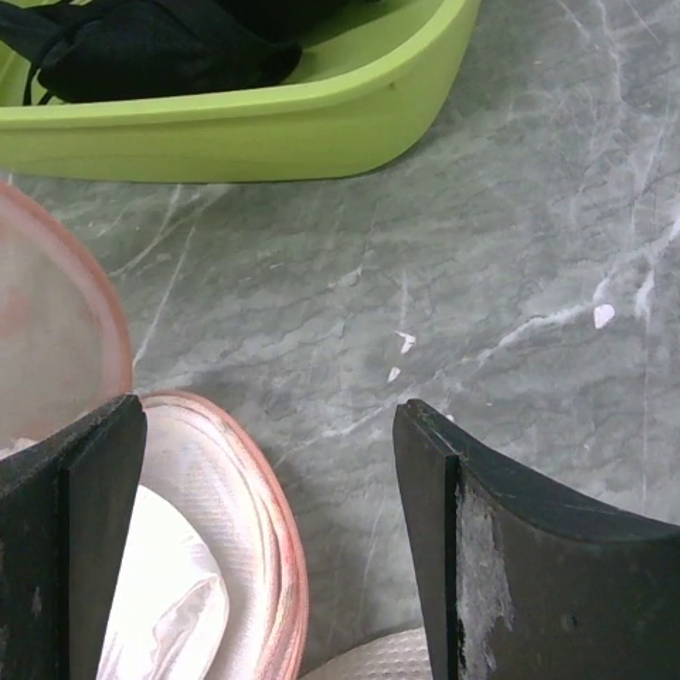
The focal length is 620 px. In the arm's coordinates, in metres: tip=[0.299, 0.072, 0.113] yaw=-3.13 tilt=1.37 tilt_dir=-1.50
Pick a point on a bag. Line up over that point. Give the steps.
Bag: at (111, 50)
Where the gripper would land: (363, 509)
Offset right in the picture ≈ -0.098 m
Offset up in the picture ≈ 0.214 m
Picture right, in the arm's axes = (cos(yaw), sin(yaw)) = (cos(-3.13), sin(-3.13)) = (-1.000, -0.012)
Picture up, in the arm's axes = (-sin(yaw), cos(yaw)) = (0.012, -1.000)
Move = offset right × picture right + offset up × picture up = -0.098 × (-1.000, -0.012) + 0.214 × (0.012, -1.000) = (0.101, -0.213) m
New position = tip + move = (0.299, 0.072) + (0.101, -0.213) = (0.400, -0.141) m
Length of the move = √(0.101² + (-0.213)²) = 0.236 m
Lined up before moving (within 0.02 m)? 0.236 ≥ 0.02, so no
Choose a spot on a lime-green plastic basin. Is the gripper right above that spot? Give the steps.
Lime-green plastic basin: at (323, 126)
Where the gripper would land: (363, 509)
Offset right in the picture ≈ 0.005 m (as if seen from straight overhead; perspective puts the point's pixel left of the landing spot)
Offset up in the picture ≈ 0.147 m
Picture right, in the arm's axes = (cos(yaw), sin(yaw)) = (cos(-3.13), sin(-3.13)) = (-1.000, -0.012)
Picture up, in the arm's axes = (-sin(yaw), cos(yaw)) = (0.012, -1.000)
Move = offset right × picture right + offset up × picture up = 0.005 × (-1.000, -0.012) + 0.147 × (0.012, -1.000) = (-0.003, -0.147) m
New position = tip + move = (0.299, 0.072) + (-0.003, -0.147) = (0.296, -0.075) m
Length of the move = √((-0.003)² + (-0.147)²) = 0.147 m
Lined up (within 0.02 m)? 0.147 ≥ 0.02, so no
